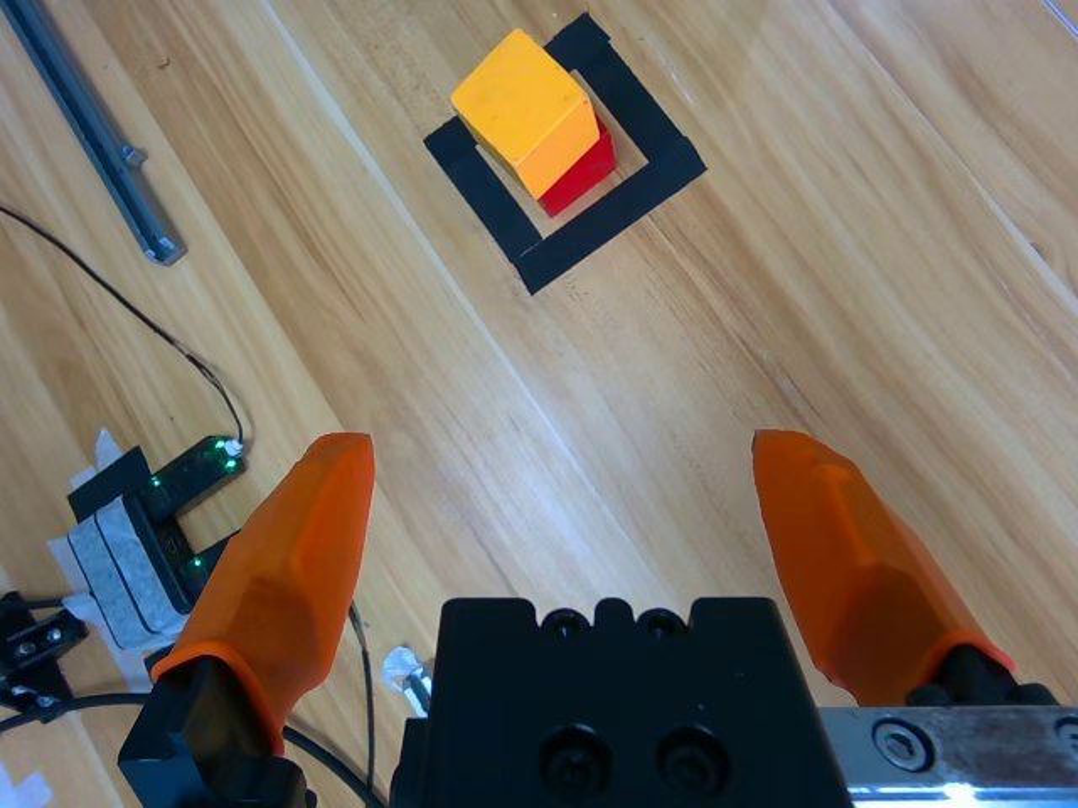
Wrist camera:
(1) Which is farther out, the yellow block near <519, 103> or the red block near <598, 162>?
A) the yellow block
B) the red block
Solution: B
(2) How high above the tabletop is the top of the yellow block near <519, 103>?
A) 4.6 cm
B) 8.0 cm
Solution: B
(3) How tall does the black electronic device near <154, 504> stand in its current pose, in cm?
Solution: 1.9 cm.
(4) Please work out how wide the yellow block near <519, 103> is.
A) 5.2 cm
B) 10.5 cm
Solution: A
